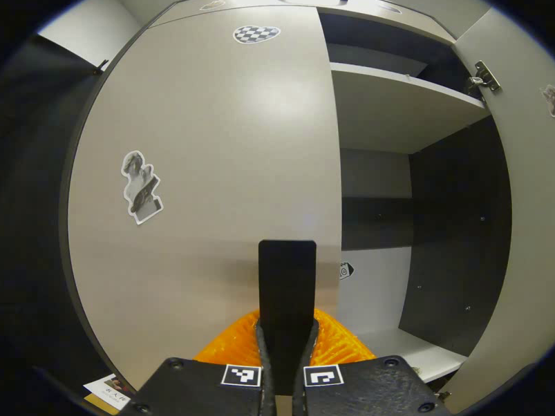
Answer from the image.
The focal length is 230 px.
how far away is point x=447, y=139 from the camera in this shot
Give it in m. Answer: 0.282 m.
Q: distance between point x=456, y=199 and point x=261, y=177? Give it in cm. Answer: 33.4 cm.
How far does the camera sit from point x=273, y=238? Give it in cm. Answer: 14.0 cm.
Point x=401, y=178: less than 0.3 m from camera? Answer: No.
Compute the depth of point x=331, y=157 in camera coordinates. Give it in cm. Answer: 14.2 cm.
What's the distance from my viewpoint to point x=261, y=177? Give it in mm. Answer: 142 mm.
